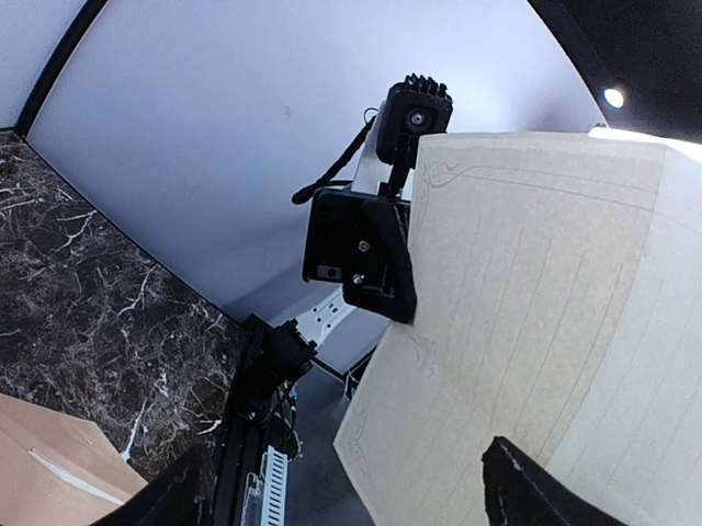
Order the spot at pixel column 445, row 240 and the spot at pixel column 78, row 366 by distance to the camera: which is closest? Answer in a sentence.
Between the spot at pixel column 445, row 240 and the spot at pixel column 78, row 366, the one that comes first in depth is the spot at pixel column 445, row 240.
From the camera, how far is the spot at pixel column 383, row 242? Answer in a sentence.
From where the picture was taken, the spot at pixel column 383, row 242 is about 19.5 cm away.
How far does the camera sit from the spot at pixel column 618, row 281? Answer in a sentence.
The range from the camera to the spot at pixel column 618, row 281 is 7.2 cm.
How far back from the lens is the spot at pixel column 282, row 199? Answer in a sentence.
Measured from the camera, the spot at pixel column 282, row 199 is 75.0 cm away.
How far away does the spot at pixel column 332, row 379 sit from the point where this was shot? Answer in a sentence.
The spot at pixel column 332, row 379 appears at a camera distance of 87.5 cm.
How far away does the spot at pixel column 484, row 293 sit from the point where this was shot? Answer in a sentence.
The distance between the lens and the spot at pixel column 484, row 293 is 11.5 cm.
